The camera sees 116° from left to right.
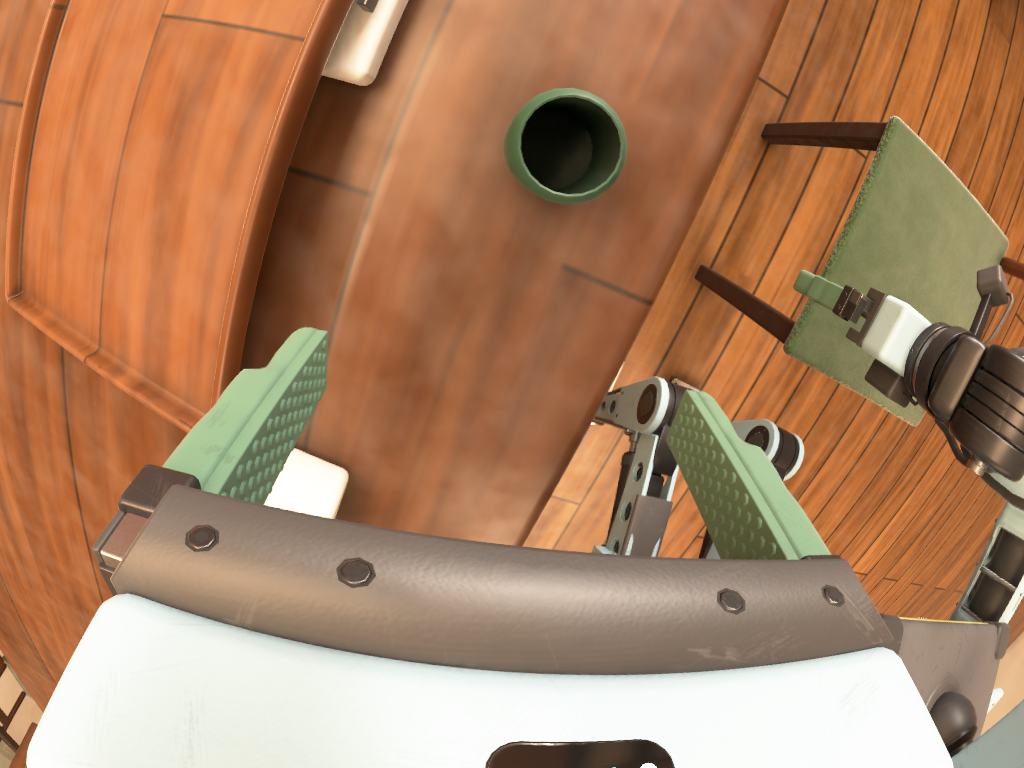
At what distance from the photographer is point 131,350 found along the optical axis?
317 millimetres

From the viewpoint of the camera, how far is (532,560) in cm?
6.4

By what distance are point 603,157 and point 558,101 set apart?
0.141 ft

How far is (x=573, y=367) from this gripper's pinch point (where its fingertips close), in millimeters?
233

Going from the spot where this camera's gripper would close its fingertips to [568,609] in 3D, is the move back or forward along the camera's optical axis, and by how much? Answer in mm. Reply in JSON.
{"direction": "back", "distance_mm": 95}

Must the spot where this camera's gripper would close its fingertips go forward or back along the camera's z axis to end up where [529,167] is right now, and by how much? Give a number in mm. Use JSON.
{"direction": "forward", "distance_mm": 161}

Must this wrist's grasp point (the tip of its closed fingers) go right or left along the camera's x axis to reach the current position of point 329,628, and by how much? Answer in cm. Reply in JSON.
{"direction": "left", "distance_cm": 1.9}

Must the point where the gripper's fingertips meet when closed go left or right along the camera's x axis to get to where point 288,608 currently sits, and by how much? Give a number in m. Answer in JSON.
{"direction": "left", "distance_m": 0.024}

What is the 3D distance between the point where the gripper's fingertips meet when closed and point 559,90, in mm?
156

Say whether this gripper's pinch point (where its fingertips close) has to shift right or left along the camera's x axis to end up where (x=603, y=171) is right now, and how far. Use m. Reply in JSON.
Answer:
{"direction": "right", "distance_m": 0.053}

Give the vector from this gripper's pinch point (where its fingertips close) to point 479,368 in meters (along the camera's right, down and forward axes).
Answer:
(-0.023, -0.013, 0.225)

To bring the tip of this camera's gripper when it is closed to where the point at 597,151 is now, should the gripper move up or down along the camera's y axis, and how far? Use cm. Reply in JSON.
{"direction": "up", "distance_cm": 14.9}

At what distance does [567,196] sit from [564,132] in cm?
10.5

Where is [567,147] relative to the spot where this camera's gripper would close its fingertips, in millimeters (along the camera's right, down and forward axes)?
(38, -157, 155)

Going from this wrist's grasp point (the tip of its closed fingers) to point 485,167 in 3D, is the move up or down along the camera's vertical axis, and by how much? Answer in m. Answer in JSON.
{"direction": "up", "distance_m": 0.145}

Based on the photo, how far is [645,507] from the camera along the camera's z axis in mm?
749

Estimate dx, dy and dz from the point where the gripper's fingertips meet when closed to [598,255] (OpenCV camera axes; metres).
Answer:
(0.062, -0.091, 0.191)

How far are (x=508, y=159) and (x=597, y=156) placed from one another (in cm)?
7.5

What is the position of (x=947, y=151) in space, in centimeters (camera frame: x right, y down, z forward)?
(123.6, -66.0, 95.0)

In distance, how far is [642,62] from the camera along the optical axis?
284 mm
